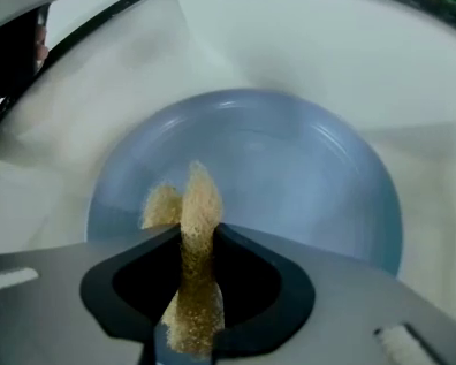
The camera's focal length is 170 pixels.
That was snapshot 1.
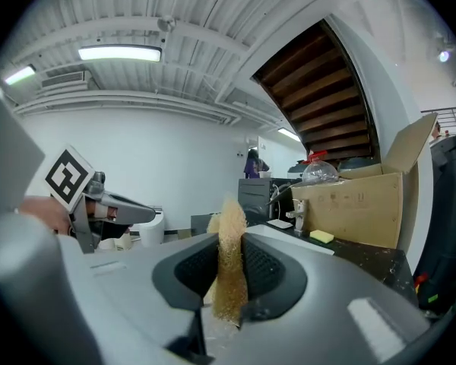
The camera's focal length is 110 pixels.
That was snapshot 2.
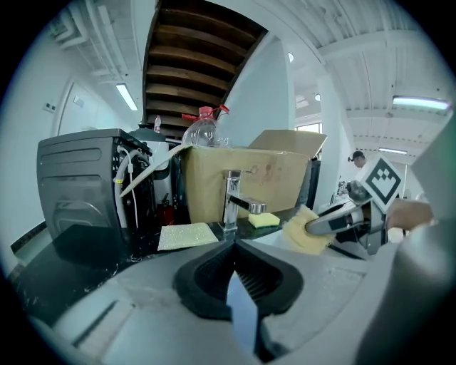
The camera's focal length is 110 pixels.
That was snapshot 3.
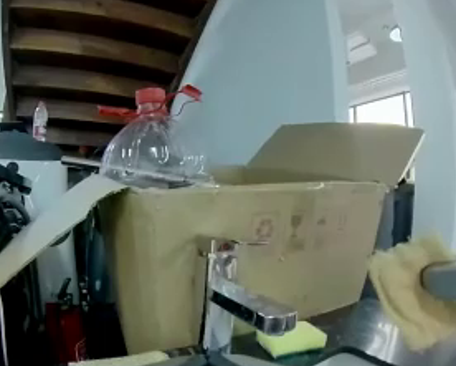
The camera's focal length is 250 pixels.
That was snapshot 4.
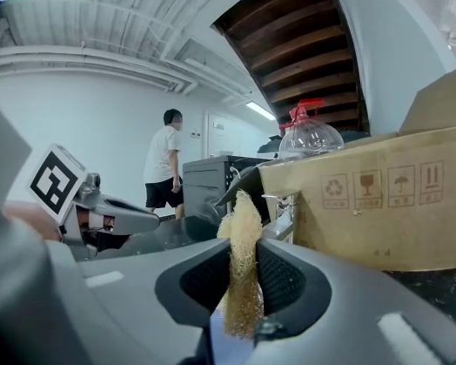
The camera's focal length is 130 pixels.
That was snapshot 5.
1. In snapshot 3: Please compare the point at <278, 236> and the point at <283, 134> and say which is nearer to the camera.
The point at <278, 236>, by the look of it.
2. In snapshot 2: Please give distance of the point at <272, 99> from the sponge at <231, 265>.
Looks like 215.5 centimetres.
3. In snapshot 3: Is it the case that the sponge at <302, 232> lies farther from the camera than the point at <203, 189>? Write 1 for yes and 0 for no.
0
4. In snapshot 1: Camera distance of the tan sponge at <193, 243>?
The camera is 10.3 centimetres from the tan sponge at <193, 243>.
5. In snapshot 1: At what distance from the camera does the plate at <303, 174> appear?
I'd estimate 17.7 centimetres.
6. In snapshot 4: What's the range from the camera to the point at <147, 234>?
I'd say 29.4 centimetres.
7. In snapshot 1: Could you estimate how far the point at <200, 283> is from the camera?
10.5 centimetres, roughly.
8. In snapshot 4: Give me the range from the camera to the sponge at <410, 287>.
Close to 18.1 centimetres.
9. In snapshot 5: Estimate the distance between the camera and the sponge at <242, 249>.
9.7 centimetres or so.
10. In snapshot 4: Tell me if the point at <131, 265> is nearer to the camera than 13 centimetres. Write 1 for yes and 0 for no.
0
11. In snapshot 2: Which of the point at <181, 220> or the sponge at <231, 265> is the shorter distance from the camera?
That would be the sponge at <231, 265>.
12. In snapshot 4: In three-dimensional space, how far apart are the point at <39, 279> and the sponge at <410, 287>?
About 112.9 centimetres, straight-line.
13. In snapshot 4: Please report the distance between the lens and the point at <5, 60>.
Looks like 122.6 centimetres.
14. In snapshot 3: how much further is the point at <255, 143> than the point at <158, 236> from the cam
63.2 centimetres.
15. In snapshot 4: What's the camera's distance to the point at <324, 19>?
I'd say 92.3 centimetres.
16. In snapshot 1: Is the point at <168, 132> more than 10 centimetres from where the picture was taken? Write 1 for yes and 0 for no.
1
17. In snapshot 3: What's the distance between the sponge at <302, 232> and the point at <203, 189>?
roughly 26.4 centimetres
